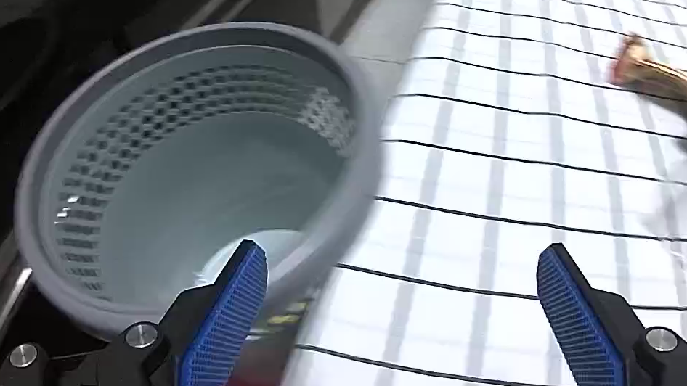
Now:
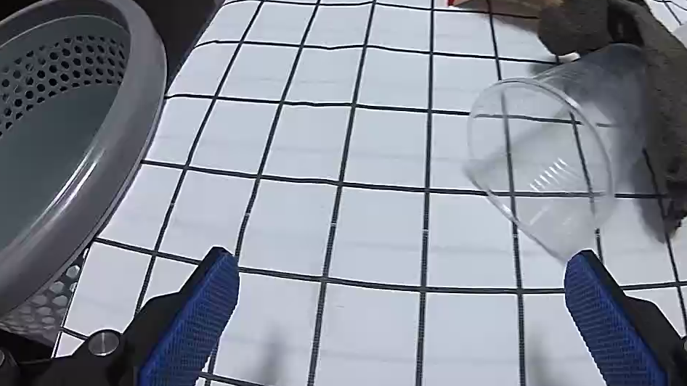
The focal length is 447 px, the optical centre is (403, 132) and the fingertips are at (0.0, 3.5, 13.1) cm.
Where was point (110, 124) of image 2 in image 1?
[360, 164]
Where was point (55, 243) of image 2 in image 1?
[315, 267]
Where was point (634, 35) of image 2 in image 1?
out of view
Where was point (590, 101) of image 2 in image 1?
out of view
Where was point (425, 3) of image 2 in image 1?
[592, 80]
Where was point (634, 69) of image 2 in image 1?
out of view
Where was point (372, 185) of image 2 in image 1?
[579, 229]
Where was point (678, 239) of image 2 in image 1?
out of view
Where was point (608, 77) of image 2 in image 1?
out of view
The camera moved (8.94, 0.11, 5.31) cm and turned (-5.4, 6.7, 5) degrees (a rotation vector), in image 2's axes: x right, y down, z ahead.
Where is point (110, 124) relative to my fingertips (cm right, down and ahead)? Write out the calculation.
In image 1: (360, 164)
Lens distortion: too large to triangulate
Estimated depth ≈ 18.3 cm
Right of the camera ≈ -14.2 cm
Down from the camera ≈ -0.4 cm
From the fingertips = (right, down, depth) − fingertips = (-14.2, -0.4, 18.3) − (0.0, 3.5, 13.1) = (-14.2, -3.9, 5.2) cm
If I closed now, would that point be between the fingertips? no
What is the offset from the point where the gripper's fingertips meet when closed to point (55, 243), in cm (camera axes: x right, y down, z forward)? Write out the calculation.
In image 1: (315, 267)
Lens distortion: too large to triangulate
Estimated depth ≈ 14.9 cm
Right of the camera ≈ -15.4 cm
Down from the camera ≈ 4.9 cm
From the fingertips = (right, down, depth) − fingertips = (-15.4, 4.9, 14.9) − (0.0, 3.5, 13.1) = (-15.4, 1.4, 1.8) cm
If I closed now, would that point be between the fingertips? no
